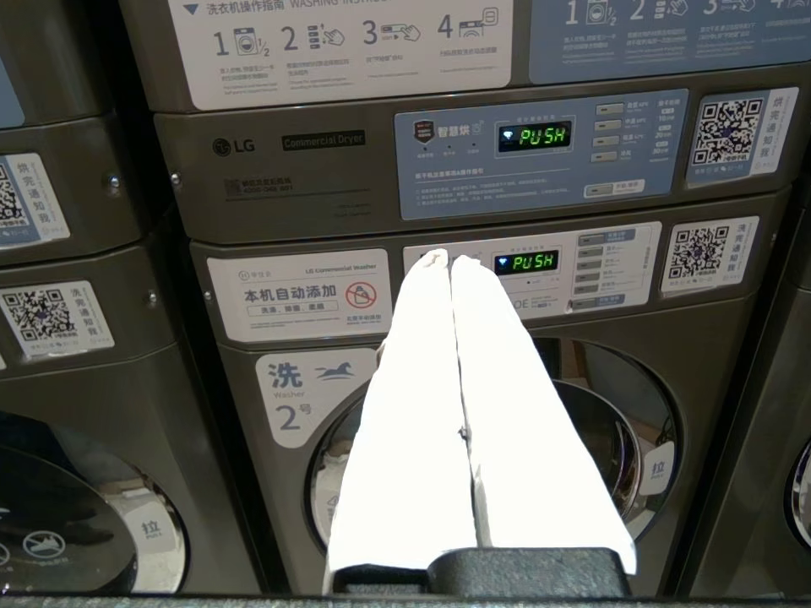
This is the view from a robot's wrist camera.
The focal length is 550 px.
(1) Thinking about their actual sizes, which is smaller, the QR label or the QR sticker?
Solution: QR sticker
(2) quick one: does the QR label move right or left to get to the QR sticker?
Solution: right
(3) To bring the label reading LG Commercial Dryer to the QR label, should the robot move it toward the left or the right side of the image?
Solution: left
